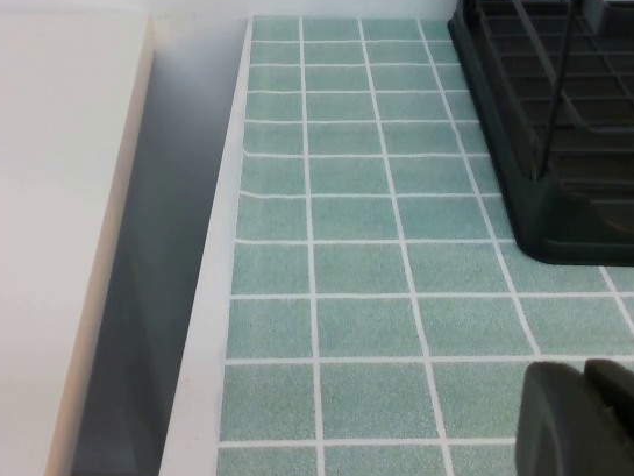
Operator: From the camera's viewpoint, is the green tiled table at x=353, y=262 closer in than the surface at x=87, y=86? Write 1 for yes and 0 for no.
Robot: 1
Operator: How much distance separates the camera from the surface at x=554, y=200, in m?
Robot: The camera is 0.366 m from the surface at x=554, y=200.
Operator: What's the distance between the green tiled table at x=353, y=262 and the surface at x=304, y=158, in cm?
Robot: Around 10.2 cm.
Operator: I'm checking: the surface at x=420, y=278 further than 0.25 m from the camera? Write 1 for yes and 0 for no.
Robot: 1
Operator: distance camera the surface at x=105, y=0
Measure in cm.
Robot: 60.3 cm from the camera.
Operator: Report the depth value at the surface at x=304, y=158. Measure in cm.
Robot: Close to 45.4 cm.
